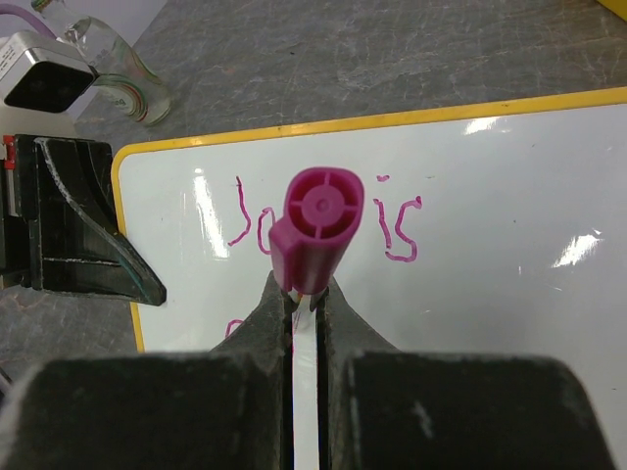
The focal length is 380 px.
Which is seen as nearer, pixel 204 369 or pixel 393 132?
pixel 204 369

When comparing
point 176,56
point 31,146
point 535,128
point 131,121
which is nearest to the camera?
point 535,128

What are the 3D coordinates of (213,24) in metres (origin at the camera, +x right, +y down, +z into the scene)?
(-0.148, -0.316, 0.569)

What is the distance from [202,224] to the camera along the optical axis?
0.23 m

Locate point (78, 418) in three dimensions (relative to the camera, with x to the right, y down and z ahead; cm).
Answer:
(-2.0, 1.6, 3.3)

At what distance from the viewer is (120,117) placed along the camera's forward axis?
55.2 centimetres

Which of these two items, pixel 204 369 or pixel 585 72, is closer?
pixel 204 369

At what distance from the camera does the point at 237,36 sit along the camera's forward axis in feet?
1.74

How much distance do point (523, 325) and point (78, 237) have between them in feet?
0.87

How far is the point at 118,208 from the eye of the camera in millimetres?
250

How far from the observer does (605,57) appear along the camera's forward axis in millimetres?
307

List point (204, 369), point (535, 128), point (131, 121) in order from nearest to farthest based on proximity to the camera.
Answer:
1. point (204, 369)
2. point (535, 128)
3. point (131, 121)

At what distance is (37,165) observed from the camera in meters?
0.23

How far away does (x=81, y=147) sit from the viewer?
0.842ft

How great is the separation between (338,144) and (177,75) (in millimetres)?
452

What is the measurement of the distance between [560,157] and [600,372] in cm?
9.0

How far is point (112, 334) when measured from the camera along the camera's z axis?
0.38 meters

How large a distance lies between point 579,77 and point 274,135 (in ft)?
0.90

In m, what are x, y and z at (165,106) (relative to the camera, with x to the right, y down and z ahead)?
(-0.193, -0.171, 0.502)

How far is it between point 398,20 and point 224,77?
0.23 meters

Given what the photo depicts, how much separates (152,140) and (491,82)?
400 mm

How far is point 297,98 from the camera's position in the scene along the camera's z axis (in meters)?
0.42

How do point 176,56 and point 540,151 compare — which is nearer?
point 540,151
